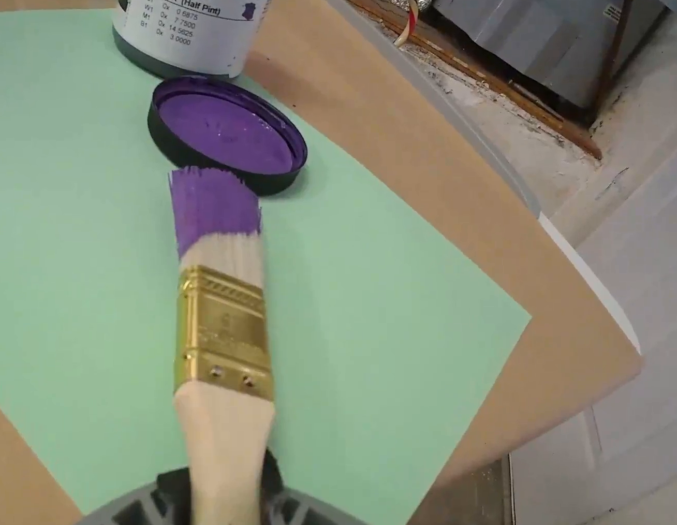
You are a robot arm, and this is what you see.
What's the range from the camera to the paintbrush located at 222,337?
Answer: 5.2 in
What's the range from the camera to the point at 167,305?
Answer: 5.8 in
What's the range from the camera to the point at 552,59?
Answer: 60.3 in
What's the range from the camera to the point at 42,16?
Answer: 9.2 in
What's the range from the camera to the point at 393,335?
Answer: 7.7 in
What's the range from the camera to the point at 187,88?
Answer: 9.2 in
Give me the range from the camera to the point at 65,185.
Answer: 6.4 in
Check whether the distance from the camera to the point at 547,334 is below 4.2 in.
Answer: no
